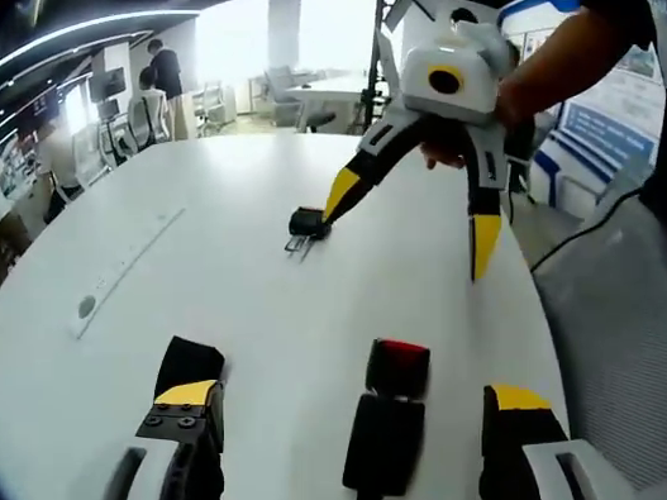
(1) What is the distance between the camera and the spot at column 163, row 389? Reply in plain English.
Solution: That's 0.5 feet.
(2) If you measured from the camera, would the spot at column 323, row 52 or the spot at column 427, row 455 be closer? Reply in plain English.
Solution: The spot at column 427, row 455, by the look of it.
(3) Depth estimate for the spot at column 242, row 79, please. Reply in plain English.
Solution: It's 12.1 feet away.
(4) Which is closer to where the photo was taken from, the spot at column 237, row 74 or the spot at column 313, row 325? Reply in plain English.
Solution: The spot at column 313, row 325 is the nearer one.
